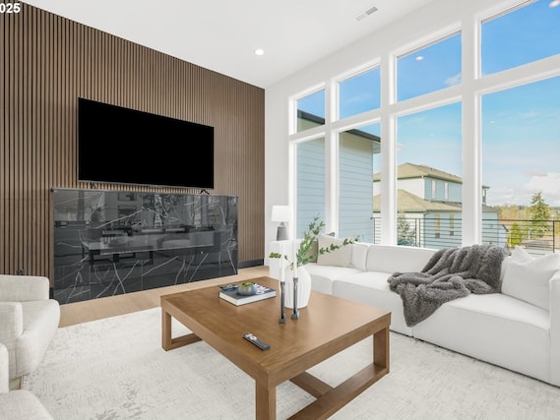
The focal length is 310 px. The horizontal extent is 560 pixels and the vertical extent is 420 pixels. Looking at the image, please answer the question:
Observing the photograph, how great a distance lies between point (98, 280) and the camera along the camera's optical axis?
12.2 ft

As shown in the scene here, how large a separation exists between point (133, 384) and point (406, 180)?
3424 millimetres

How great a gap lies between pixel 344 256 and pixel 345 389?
6.54 feet

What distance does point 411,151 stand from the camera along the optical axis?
3729mm

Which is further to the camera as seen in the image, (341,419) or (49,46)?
(49,46)

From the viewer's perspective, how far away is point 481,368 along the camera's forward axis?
6.47 ft

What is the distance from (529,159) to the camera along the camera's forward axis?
2.81 metres

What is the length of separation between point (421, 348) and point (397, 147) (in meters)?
2.46

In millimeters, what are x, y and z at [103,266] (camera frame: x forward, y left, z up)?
(3757, 2112, -675)

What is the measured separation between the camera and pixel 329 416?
153cm

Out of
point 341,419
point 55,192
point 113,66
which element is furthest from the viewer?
point 113,66

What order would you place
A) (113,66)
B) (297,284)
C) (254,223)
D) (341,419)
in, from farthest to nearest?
(254,223) > (113,66) > (297,284) > (341,419)

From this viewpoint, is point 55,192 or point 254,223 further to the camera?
point 254,223

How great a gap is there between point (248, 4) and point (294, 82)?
178 centimetres

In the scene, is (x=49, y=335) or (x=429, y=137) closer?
(x=49, y=335)

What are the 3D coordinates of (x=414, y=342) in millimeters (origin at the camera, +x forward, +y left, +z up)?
(2364, -1063, -1043)

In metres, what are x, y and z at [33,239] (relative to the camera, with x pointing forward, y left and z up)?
(3.56, 2.77, -0.33)

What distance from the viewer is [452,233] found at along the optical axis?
3319mm

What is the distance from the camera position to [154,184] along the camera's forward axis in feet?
14.0

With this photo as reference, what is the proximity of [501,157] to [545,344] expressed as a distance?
75.4 inches

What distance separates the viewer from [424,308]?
2269mm

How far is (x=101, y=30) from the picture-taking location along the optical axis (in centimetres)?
398

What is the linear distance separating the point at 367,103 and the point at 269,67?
68.3 inches
